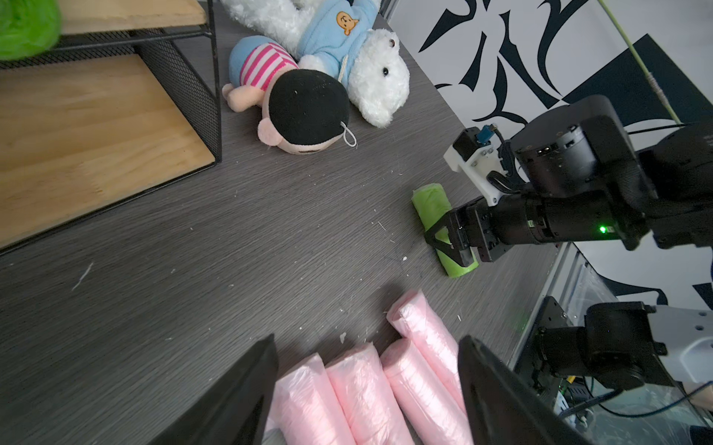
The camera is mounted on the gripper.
From the camera's point of view, does the pink roll located at (360, 383) need to move closer or farther to get to the green roll located at (429, 198)?

farther

Given the fingertips' 60 cm straight-line range, does the small black-headed plush doll lie in range?

yes

Name the horizontal direction in the image that the green roll located at (429, 198) should be moved to align with the gripper.

left

